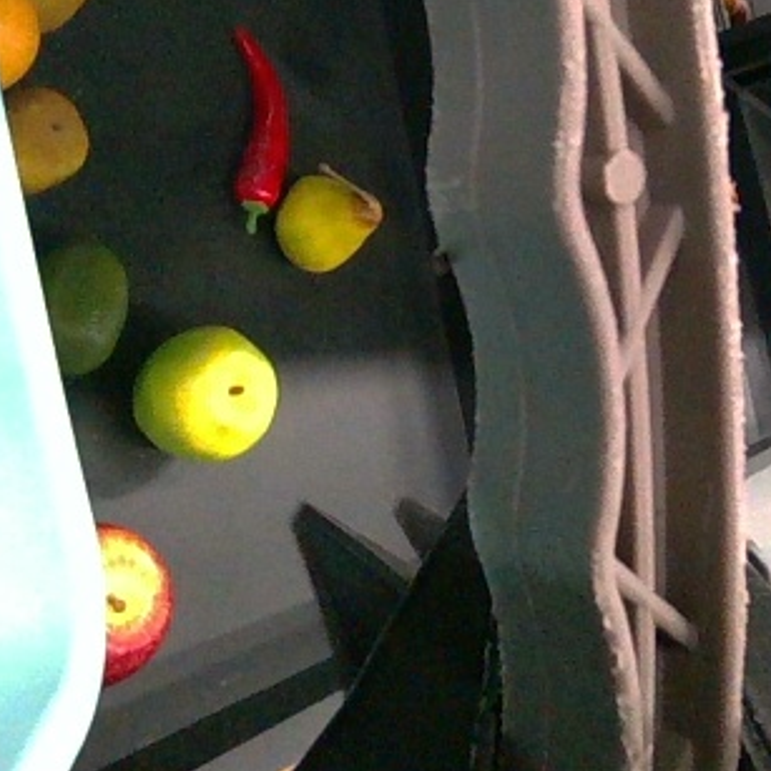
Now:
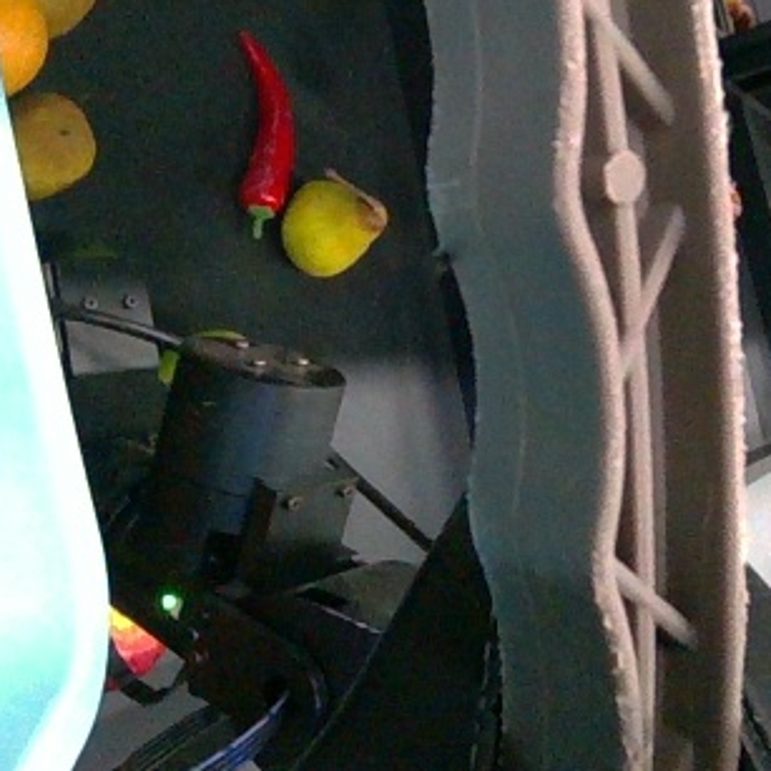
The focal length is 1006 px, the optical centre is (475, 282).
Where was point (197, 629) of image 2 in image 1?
moved
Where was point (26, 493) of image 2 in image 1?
[14, 489]
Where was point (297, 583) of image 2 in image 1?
moved
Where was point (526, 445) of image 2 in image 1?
on the gripper
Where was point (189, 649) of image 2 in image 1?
moved
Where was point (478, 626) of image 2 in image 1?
on the gripper
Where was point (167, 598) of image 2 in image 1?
moved
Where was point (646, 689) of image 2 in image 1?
on the gripper
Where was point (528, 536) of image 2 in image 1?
on the gripper
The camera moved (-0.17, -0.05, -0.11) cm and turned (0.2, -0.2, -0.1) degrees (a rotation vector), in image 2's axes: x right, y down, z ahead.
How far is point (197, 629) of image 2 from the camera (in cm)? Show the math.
Same point in image 1: it moved, so can't triangulate
Estimated depth: about 33.5 cm
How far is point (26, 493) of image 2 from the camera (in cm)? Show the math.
Same point in image 1: (14, 489)
Lens distortion: small
Corrected for the turn = (14, 489) rotated by (-0.2, 0.2, 0.1) degrees = (18, 492)
Parallax in x = 18 - 26 = -8 px, too small to triangulate
Estimated depth: about 23.3 cm
